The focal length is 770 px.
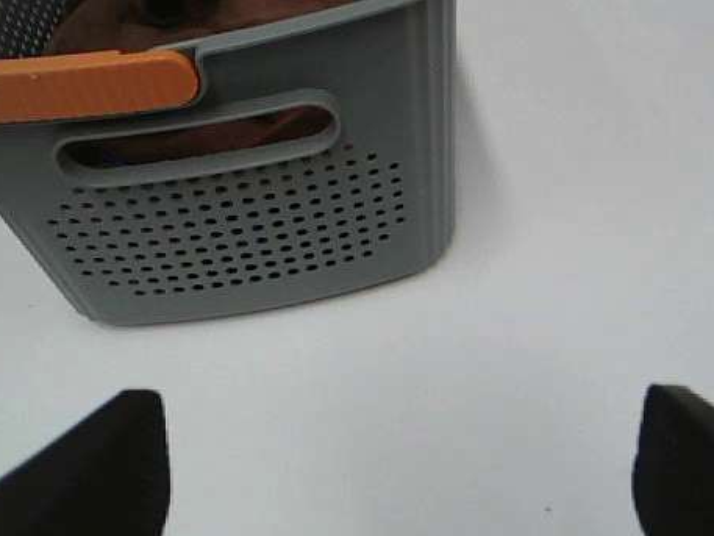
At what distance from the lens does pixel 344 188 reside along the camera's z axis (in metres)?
0.375

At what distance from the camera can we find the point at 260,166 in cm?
34.6

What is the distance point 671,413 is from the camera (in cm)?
10.5

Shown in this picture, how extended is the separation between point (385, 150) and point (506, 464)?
164 mm

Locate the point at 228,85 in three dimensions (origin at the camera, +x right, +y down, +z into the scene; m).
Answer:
(-0.052, -0.074, 0.314)

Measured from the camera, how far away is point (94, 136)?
1.061 ft

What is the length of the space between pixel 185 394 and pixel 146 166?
138mm

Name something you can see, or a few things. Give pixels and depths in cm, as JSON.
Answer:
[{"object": "orange handle", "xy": [44, 82], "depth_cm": 29.9}, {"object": "grey perforated basket", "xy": [247, 217], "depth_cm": 38.0}]

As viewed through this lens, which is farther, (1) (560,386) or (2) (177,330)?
(2) (177,330)

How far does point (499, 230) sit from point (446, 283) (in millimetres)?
52

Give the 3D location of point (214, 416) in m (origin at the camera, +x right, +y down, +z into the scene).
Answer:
(-0.075, 0.078, 0.416)

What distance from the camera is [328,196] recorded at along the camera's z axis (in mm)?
377

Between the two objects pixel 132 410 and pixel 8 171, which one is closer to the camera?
pixel 132 410

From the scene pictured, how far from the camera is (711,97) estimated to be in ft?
1.700

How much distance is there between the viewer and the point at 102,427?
0.340ft

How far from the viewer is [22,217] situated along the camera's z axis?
376 millimetres

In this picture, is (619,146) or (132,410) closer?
(132,410)

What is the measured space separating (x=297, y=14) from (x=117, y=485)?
13.68 inches
